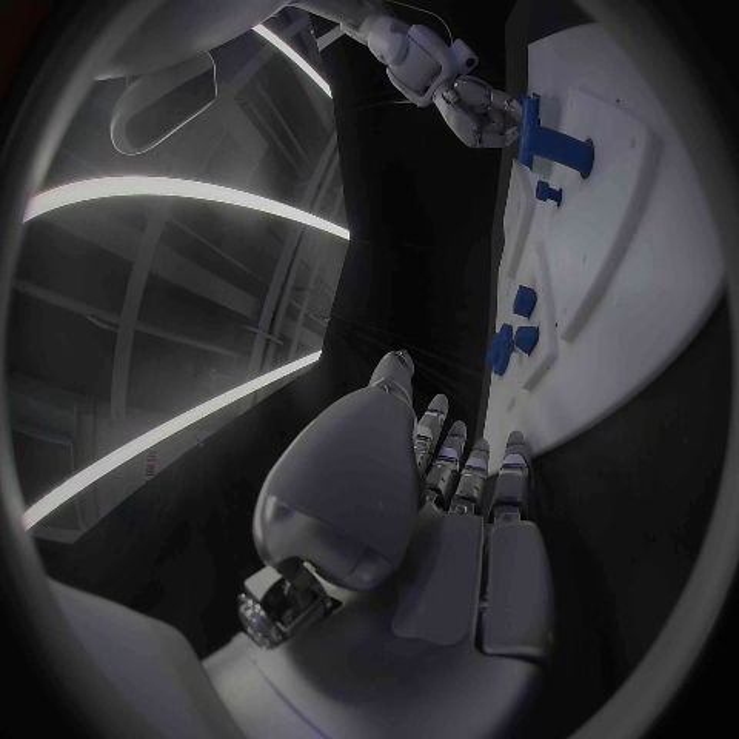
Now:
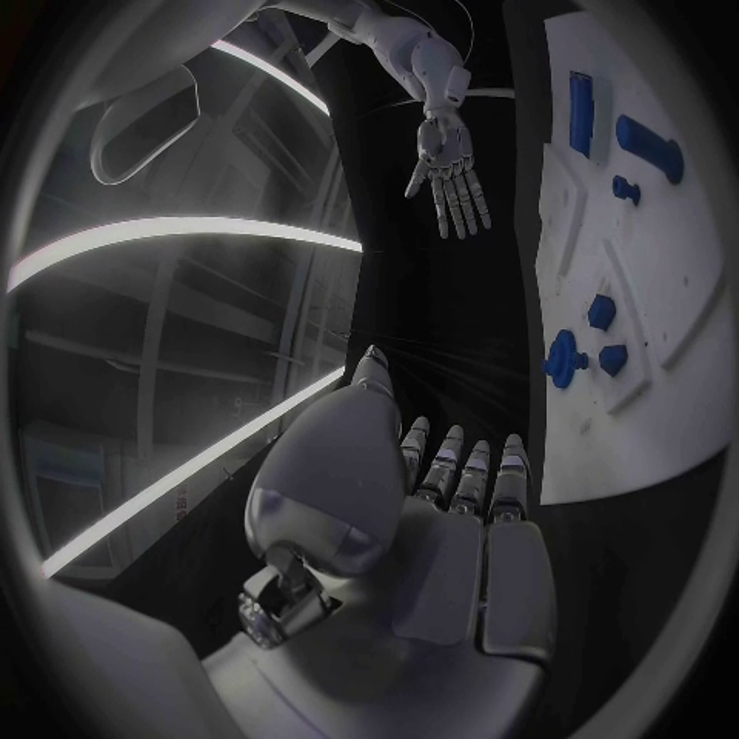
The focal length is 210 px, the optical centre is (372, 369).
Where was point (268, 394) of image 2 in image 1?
[244, 369]
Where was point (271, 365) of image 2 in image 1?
[250, 340]
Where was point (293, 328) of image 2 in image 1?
[274, 306]
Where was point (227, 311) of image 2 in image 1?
[210, 280]
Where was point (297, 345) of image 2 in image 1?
[277, 323]
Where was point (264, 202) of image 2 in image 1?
[258, 175]
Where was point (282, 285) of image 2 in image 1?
[267, 261]
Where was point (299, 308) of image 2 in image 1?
[282, 287]
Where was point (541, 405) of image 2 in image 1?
[488, 395]
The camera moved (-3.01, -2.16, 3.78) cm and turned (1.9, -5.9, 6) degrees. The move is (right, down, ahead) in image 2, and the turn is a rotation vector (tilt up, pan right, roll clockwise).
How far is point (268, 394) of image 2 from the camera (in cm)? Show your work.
In image 1: (244, 369)
Lens distortion: too large to triangulate
Estimated depth ≈ 231.9 cm
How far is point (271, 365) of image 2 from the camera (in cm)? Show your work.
In image 1: (250, 340)
Lens distortion: too large to triangulate
Estimated depth ≈ 228.5 cm
